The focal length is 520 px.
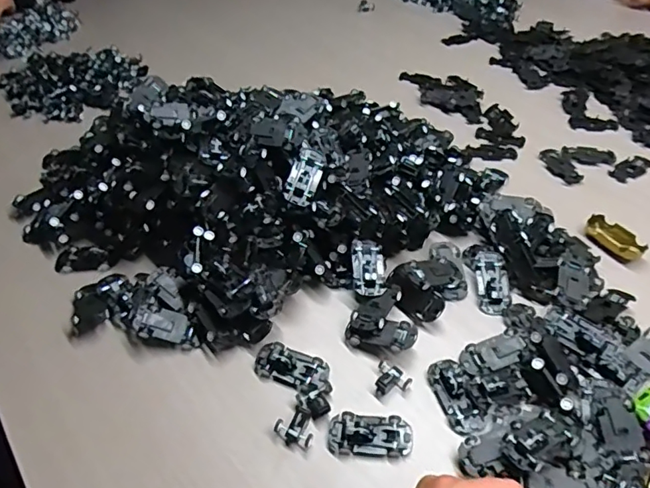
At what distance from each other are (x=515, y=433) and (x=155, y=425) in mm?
295

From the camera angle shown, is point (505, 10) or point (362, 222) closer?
point (362, 222)

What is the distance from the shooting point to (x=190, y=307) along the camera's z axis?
494 mm

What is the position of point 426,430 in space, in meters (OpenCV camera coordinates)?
(0.082, 0.152, 0.423)

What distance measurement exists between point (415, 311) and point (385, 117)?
311mm

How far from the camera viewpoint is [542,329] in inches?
17.87

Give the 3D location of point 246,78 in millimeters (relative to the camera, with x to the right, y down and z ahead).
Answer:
(-135, -285, 893)

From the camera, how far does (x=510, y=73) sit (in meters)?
0.841

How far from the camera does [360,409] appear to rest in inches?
16.92

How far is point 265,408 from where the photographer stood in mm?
439

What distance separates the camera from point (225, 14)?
1068mm

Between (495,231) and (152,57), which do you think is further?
(152,57)

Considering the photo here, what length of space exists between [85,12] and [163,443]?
0.969m

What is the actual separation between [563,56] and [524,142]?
9.16 inches

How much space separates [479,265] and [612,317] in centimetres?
12.8

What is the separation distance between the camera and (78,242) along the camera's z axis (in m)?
0.588

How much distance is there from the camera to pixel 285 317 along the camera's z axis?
1.630 feet

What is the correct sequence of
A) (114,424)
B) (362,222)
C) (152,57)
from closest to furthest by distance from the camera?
(114,424)
(362,222)
(152,57)

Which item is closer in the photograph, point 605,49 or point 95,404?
point 95,404

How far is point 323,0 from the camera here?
107.2 cm

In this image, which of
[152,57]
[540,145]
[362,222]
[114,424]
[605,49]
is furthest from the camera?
[152,57]

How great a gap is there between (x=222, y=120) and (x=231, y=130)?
0.046 feet

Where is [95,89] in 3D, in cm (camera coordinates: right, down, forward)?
(-35.7, -24.2, 80.9)
